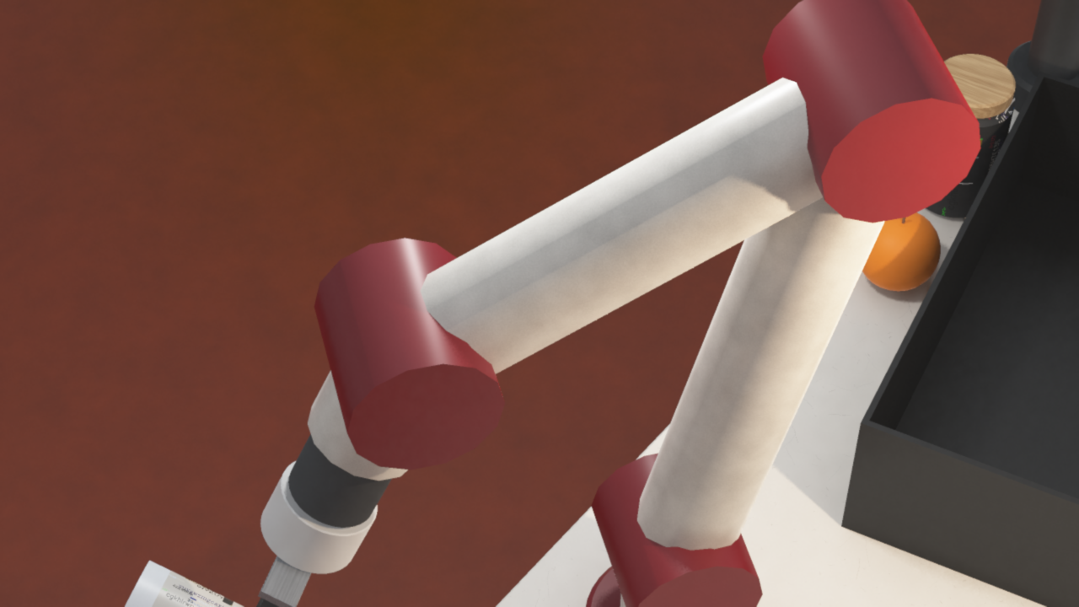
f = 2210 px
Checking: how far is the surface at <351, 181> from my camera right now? About 2.79 m
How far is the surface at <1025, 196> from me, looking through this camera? About 1.82 m
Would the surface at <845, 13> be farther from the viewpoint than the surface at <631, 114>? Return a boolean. False
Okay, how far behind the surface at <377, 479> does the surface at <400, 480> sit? About 1.22 m
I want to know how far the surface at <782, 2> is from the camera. About 3.03 m
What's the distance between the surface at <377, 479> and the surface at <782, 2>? About 1.89 m
